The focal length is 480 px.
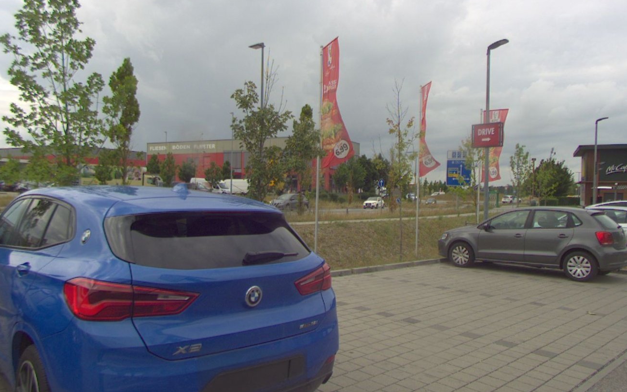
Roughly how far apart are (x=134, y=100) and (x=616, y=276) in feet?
56.7

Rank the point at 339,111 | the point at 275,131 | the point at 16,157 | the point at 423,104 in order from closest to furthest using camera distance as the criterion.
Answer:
the point at 16,157 → the point at 275,131 → the point at 339,111 → the point at 423,104

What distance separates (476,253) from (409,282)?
314cm

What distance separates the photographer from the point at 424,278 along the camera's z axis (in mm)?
9360

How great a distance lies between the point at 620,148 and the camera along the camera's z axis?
2915 inches

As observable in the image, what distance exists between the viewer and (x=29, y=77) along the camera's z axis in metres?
9.03

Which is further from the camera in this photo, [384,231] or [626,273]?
[384,231]

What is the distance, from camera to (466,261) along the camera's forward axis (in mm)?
11361

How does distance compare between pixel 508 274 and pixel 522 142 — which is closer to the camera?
pixel 508 274

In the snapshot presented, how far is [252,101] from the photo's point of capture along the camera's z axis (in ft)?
43.3

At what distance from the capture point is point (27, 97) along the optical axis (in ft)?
30.3

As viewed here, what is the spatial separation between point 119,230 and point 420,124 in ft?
68.8

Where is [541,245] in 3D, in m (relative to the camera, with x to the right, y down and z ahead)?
(4.73, 1.00, 10.25)

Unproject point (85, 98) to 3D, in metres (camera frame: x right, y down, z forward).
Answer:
(-4.43, -1.82, 9.09)

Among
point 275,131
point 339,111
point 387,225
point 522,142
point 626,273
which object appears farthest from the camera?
point 522,142

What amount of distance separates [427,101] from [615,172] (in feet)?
219

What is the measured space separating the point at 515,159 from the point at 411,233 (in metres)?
9.36

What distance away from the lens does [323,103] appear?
53.3ft

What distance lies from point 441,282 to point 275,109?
663cm

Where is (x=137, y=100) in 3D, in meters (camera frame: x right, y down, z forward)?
(-7.31, -3.81, 19.54)

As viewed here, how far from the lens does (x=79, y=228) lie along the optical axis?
2546mm

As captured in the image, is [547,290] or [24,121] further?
[24,121]

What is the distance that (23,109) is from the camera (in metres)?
9.87
